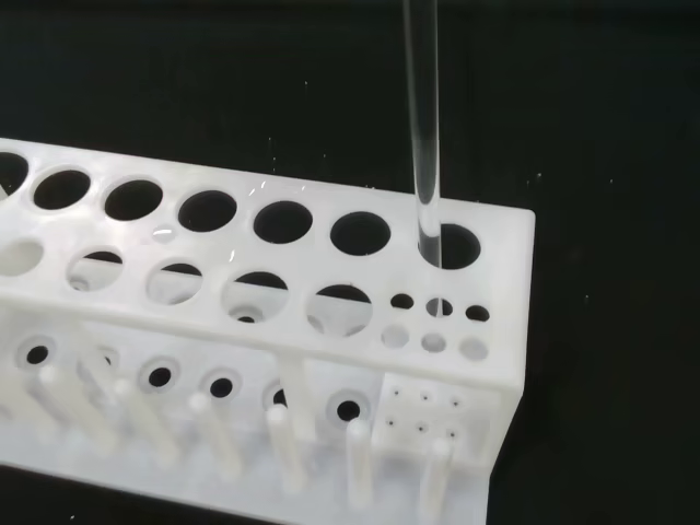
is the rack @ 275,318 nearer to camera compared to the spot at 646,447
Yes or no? Yes.
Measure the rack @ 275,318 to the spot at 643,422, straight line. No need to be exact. 171 millimetres.
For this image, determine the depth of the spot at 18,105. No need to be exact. 411 millimetres.
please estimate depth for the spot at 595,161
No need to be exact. 372 millimetres.
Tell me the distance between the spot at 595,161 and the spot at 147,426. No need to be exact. 270 millimetres.
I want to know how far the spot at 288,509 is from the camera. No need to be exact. 262 millimetres.
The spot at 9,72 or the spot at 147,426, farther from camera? The spot at 9,72.
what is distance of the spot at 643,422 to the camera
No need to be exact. 285 millimetres.
